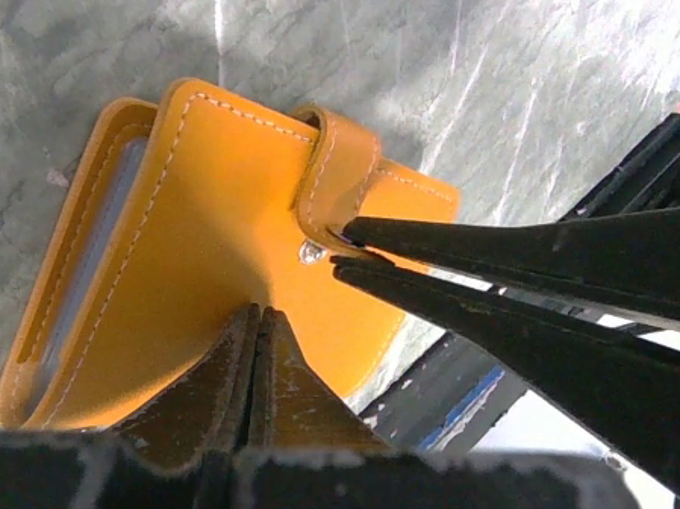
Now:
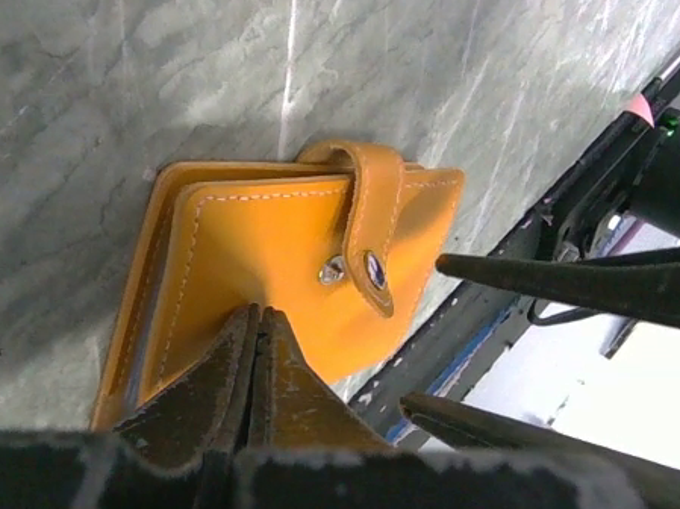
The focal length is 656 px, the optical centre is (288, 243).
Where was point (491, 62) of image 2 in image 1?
[489, 57]
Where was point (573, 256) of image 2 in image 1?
hidden
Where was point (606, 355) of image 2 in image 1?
hidden
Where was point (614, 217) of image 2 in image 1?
hidden
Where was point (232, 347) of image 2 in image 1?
on the gripper
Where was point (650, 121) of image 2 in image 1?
out of view
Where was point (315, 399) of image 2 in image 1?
on the gripper
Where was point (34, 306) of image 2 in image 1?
out of view
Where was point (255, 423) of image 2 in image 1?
on the gripper
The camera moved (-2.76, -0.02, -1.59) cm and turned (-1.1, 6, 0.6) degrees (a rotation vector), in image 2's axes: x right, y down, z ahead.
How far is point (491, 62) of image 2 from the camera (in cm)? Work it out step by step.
Same point in image 1: (489, 57)
Lens distortion: small
Without the rotation = (489, 57) rotated by (1.1, -6, -0.6) degrees = (415, 47)
Disparity in x = 415 − 491 = -76 px
Pixels from centre = 415 − 288 = 127 px
Depth = (focal length × move right − pixels from centre × move ahead) ÷ disparity = (656 × (-2.76) − 127 × (-1.59)) ÷ (-76) = (-1810.56 − (-201.93)) ÷ (-76) = -1608.63 ÷ (-76) = 21.2 cm
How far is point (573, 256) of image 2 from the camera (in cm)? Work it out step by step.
Same point in image 1: hidden, so can't triangulate
Depth ≈ 37.5 cm
